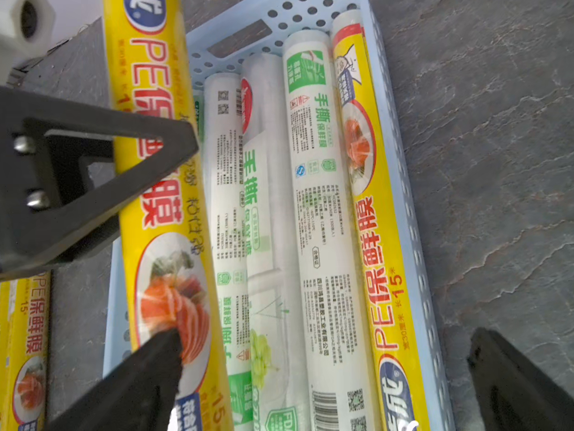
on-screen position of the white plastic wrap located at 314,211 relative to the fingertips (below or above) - above
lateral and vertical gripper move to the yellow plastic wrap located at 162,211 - left by 0.073 metres and up by 0.010 metres
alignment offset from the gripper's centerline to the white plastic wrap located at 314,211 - left by 0.006 metres and down by 0.036 metres
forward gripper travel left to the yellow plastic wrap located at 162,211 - 0.057 metres
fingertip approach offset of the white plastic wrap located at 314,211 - 0.130 metres
